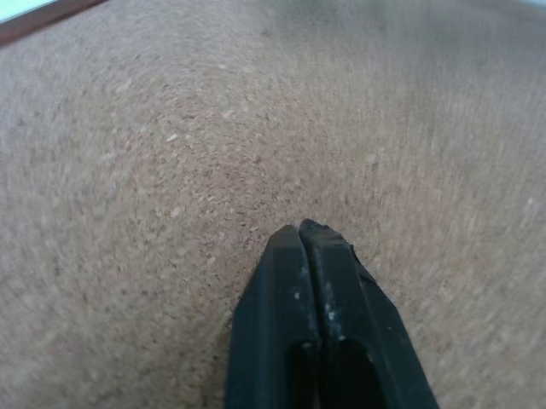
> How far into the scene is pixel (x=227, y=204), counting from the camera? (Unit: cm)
Approximately 11.3 cm.
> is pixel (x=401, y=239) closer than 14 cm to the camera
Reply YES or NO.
YES.
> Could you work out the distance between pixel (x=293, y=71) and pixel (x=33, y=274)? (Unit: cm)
Approximately 13.6 cm.
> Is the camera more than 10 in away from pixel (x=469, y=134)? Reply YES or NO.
NO.
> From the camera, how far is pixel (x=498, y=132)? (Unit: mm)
That's 144 mm.
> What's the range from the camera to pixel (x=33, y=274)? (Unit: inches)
Looks like 3.7 in.
